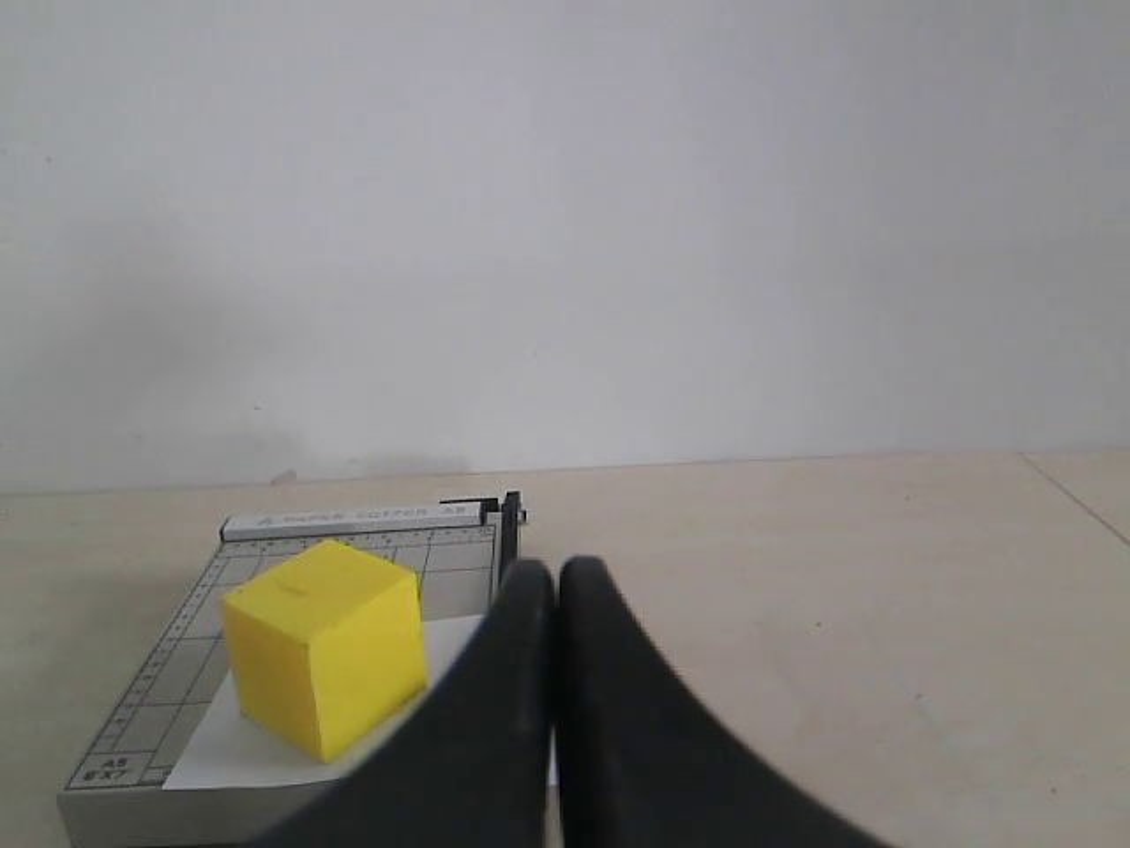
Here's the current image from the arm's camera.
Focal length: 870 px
* **the yellow cube at column 323, row 635 width estimate:** 9.1 centimetres
* **lens-to-yellow cube at column 323, row 635 distance:** 35.7 centimetres
* **camera range to the paper at column 230, row 751:** 38.0 centimetres
